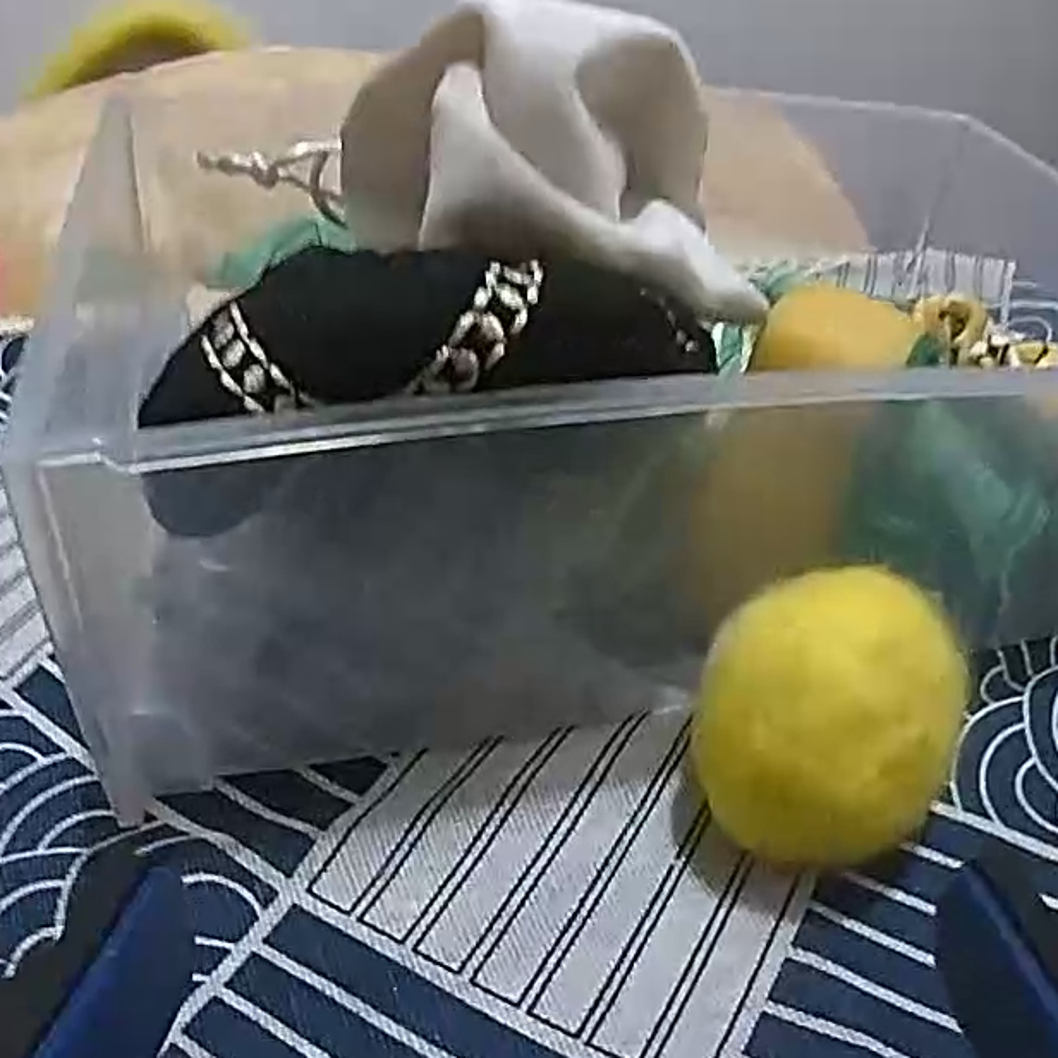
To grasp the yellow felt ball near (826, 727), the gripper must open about 4.1 centimetres.
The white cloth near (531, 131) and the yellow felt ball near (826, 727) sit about 9.6 centimetres from each other.
